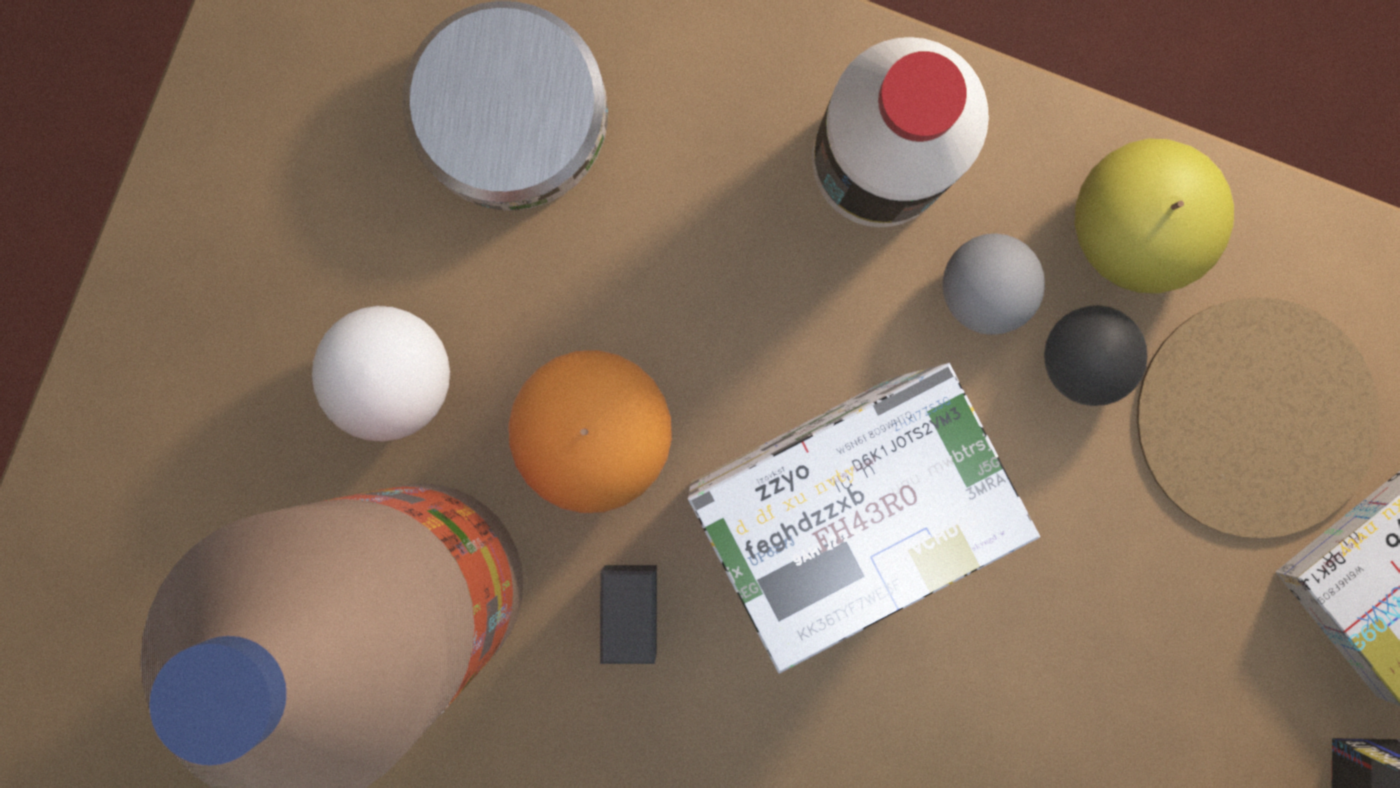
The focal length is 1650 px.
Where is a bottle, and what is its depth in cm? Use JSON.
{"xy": [898, 131], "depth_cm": 58.6}
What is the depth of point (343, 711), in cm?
45.1
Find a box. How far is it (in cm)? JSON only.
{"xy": [860, 513], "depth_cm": 54.7}
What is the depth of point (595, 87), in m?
0.69
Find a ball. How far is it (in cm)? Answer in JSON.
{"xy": [380, 373], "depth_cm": 66.4}
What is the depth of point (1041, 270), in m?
0.69
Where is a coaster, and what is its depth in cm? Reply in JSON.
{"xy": [1258, 417], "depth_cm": 71.6}
